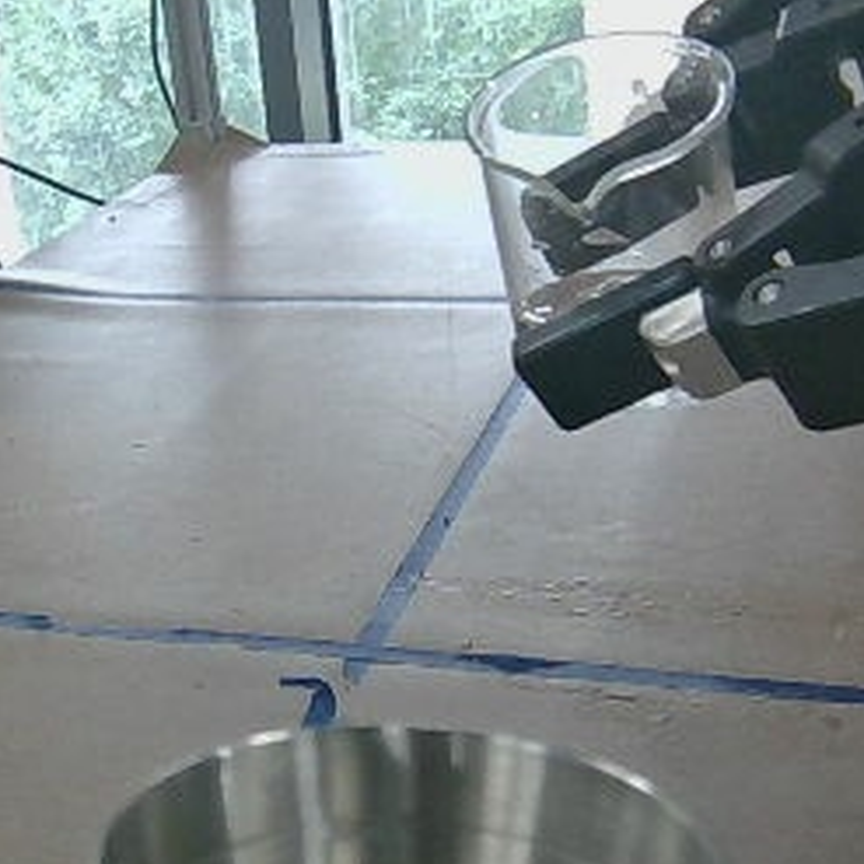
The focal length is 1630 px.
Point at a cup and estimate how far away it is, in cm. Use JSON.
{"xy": [634, 138], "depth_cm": 31.0}
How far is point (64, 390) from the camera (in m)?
0.888
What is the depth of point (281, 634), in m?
0.619
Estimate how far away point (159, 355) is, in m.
0.925
